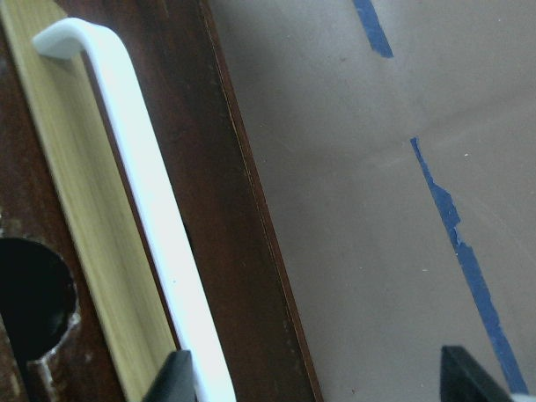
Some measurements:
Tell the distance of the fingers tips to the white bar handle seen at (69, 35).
15.0 centimetres

